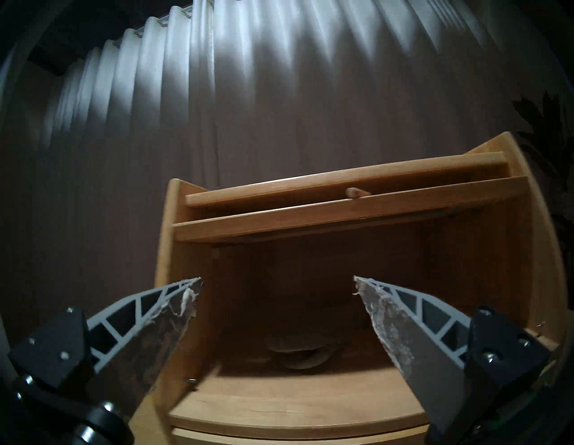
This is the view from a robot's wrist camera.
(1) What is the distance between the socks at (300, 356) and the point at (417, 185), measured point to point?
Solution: 22.6 cm
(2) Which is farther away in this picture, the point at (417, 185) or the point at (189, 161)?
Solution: the point at (189, 161)
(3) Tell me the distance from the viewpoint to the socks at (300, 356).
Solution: 21.9 cm
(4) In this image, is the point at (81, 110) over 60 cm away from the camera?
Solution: yes
